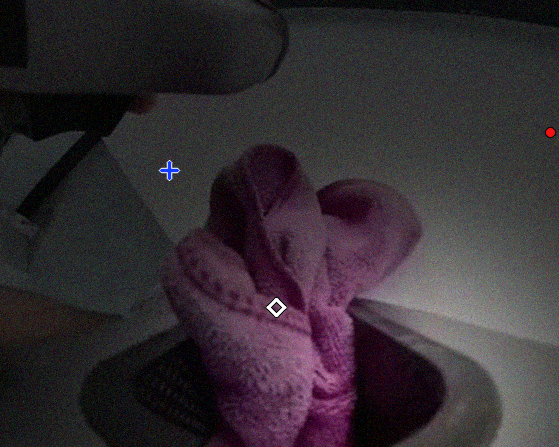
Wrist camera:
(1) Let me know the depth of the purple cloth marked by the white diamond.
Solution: 62 mm
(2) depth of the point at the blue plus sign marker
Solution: 225 mm
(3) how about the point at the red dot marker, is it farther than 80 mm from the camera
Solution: yes
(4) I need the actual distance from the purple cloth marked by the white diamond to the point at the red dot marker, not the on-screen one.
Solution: 165 mm
